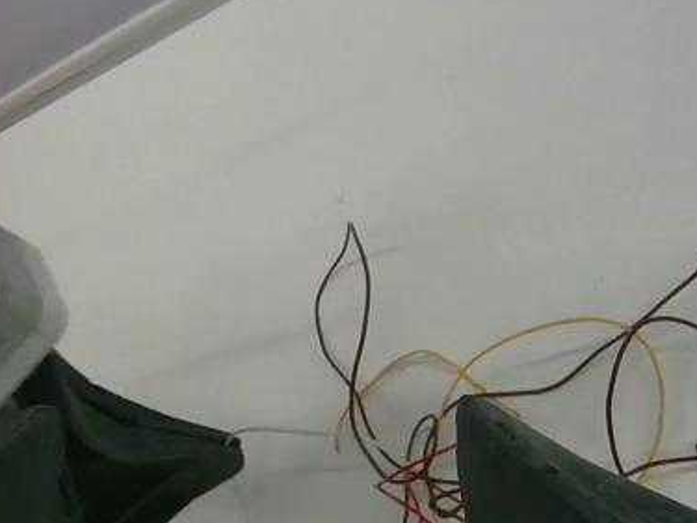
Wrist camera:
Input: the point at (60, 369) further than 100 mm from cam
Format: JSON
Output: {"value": true}
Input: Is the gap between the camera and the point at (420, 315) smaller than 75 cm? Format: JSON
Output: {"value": true}
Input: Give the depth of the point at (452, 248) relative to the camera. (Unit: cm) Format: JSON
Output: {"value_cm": 35.8}
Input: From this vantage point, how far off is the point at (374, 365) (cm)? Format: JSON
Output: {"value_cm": 35.3}
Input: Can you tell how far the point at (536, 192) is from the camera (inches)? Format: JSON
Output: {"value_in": 13.7}
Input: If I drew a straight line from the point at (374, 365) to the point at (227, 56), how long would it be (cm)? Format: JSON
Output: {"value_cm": 25.3}
